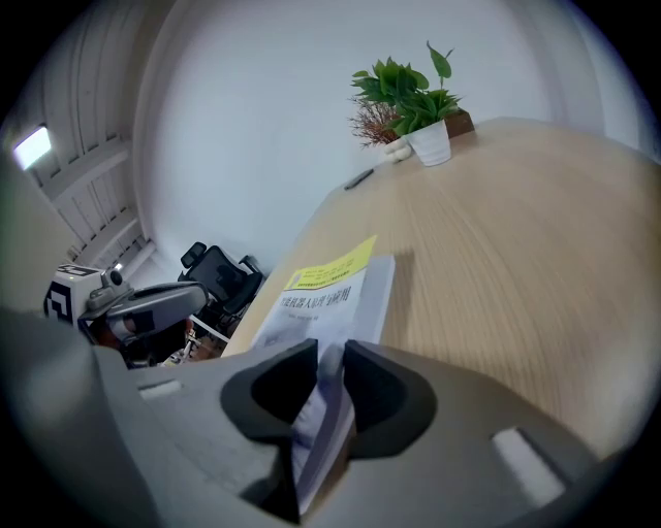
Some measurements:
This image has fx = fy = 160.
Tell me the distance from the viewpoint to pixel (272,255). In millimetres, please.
1476
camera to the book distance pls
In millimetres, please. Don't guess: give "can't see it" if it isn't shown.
192
